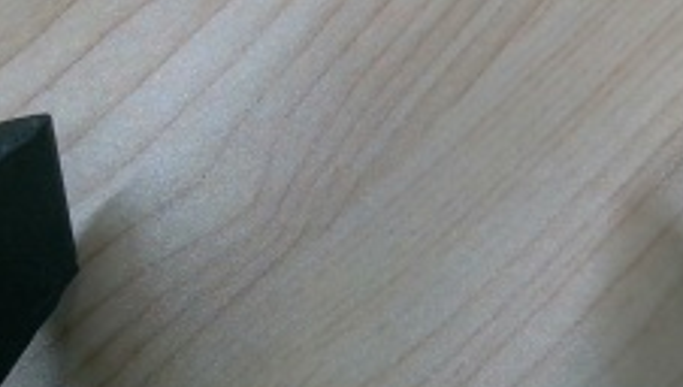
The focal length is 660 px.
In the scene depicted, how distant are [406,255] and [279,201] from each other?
0.021 meters

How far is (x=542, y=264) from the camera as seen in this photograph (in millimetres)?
97

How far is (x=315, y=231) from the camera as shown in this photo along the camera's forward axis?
98mm

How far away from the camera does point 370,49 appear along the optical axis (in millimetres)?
108

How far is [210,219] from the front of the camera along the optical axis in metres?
0.099

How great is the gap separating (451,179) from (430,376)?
0.029 metres

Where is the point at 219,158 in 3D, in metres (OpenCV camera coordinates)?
(-0.019, -0.005, 0.102)

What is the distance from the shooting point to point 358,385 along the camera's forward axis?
0.299 feet

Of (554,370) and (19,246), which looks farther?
(554,370)

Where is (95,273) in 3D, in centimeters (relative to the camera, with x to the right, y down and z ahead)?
(-3.6, 1.2, 9.6)

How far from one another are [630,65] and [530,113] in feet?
0.065

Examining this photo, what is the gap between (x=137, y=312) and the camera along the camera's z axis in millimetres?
95

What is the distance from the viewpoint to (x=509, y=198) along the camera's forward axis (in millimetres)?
100

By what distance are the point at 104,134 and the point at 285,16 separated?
0.035m

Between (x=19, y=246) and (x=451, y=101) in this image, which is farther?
(x=451, y=101)

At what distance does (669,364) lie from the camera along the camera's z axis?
93 millimetres

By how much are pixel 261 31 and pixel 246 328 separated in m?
0.048

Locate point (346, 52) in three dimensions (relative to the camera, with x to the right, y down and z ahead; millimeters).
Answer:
(1, -23, 107)

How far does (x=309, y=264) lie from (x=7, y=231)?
4.1 centimetres

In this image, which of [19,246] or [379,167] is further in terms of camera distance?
[379,167]

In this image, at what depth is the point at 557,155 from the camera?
4.01 inches
